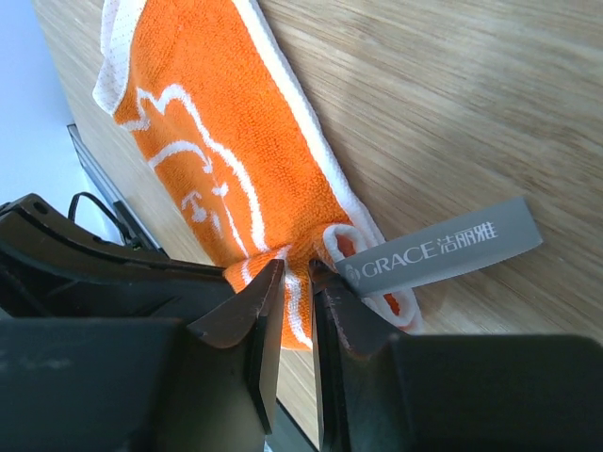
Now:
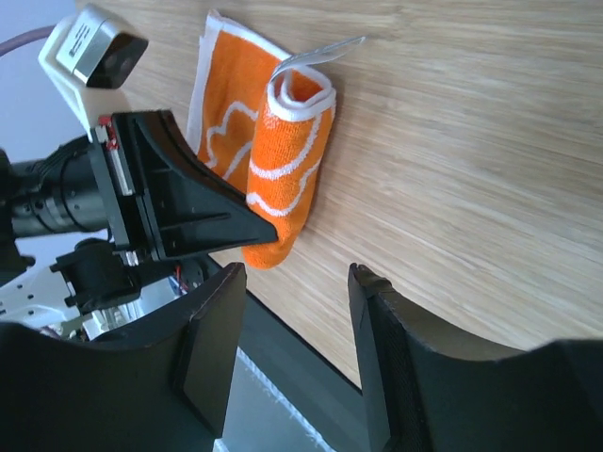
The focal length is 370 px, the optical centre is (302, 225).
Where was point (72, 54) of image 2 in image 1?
out of view
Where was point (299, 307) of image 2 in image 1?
[295, 399]
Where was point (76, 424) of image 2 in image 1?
on the gripper
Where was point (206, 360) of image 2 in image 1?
on the gripper
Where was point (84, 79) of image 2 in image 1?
out of view
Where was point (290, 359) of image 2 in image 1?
[282, 432]
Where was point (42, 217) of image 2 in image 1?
out of view
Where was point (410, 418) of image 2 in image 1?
on the gripper
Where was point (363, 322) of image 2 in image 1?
on the gripper
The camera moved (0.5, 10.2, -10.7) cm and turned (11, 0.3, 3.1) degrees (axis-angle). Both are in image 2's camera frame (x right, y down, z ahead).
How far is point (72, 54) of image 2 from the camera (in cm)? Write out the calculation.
Match in image 1: out of view, so can't triangulate
Depth by eye ≈ 21.2 cm
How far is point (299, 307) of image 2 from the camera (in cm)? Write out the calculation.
Match in image 1: (295, 399)
Lens distortion: small
With the camera's turn undone = (295, 399) rotated by (-11, -0.3, -3.1) degrees = (305, 496)
Parallax in y = 496 - 307 = 189 px
Pixels from centre = 496 - 225 = 271 px
Depth = (focal length · move down - pixels from centre · move ahead) / parallax = (370 · 10.2 - 271 · (-10.7)) / 189 = (3774 - (-2899.7)) / 189 = 6673.7 / 189 = 35.3 cm
